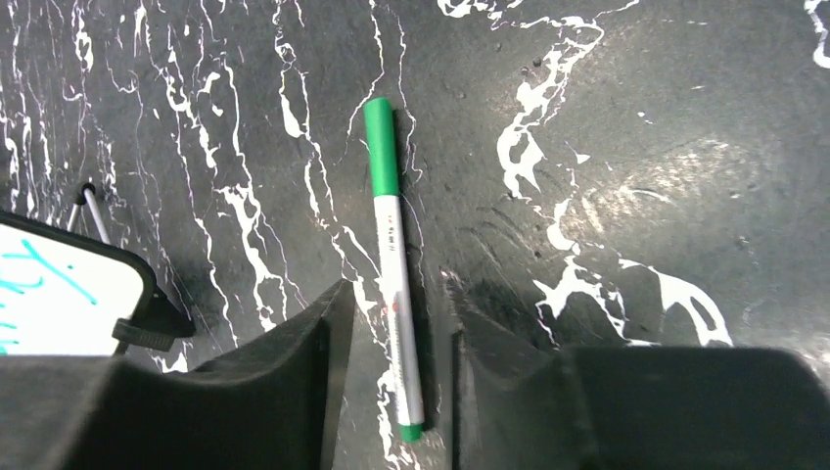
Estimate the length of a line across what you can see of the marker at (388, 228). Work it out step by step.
Real size ≈ 14.2 cm
Opposite edges: (375, 99), (411, 441)
Size in the image = sqrt((411 - 375)^2 + (441 - 99)^2) = 344 px
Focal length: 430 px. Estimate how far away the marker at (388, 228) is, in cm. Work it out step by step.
Depth = focal length * real size / size in the image = 430 * 14.2 / 344 = 17.8 cm
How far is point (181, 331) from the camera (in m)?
0.252
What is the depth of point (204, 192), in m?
0.256
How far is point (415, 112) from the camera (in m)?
0.181
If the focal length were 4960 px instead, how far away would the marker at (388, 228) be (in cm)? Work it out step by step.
Depth = focal length * real size / size in the image = 4960 * 14.2 / 344 = 204.7 cm
